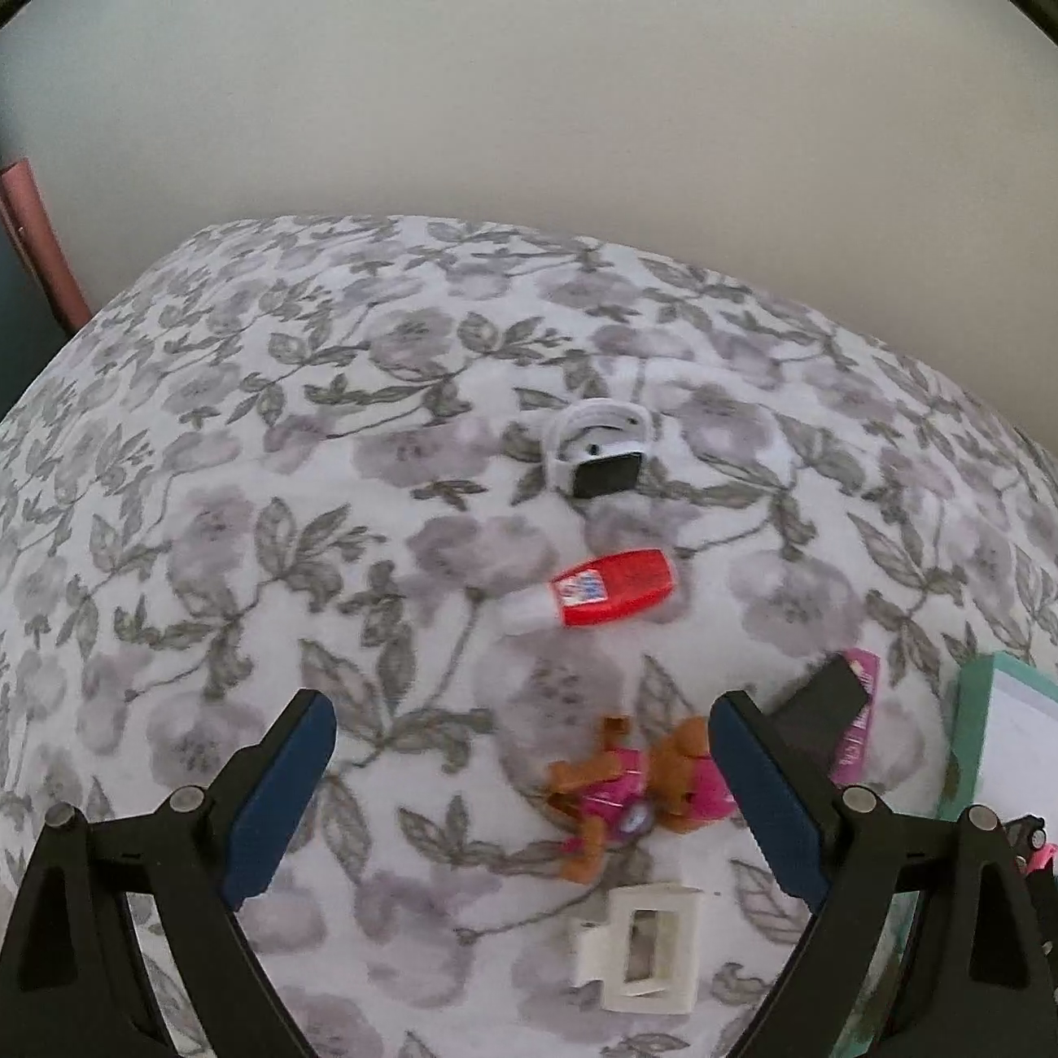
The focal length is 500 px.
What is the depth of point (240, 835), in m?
0.063
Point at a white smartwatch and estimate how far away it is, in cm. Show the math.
Position in the image: (595, 442)
Endpoints: (542, 448), (649, 448)
Size in pixels = 649 - 542 = 107 px
Physical size ≈ 5.2 cm
Depth = focal length · physical size / size in pixels = 500 · 5.2 / 107 = 24.3 cm
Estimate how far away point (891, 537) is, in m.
0.235
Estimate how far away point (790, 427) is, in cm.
25.4
